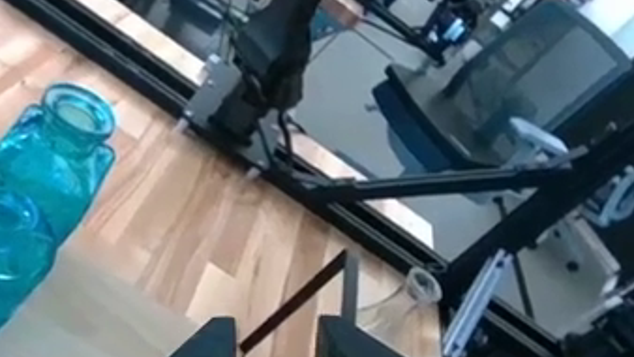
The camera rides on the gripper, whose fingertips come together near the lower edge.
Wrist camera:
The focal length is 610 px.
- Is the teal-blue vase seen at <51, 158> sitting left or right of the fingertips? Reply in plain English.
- To reach the teal-blue vase seen at <51, 158>, the hand has to go left.
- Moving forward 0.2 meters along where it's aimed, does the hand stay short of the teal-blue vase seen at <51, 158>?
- Yes
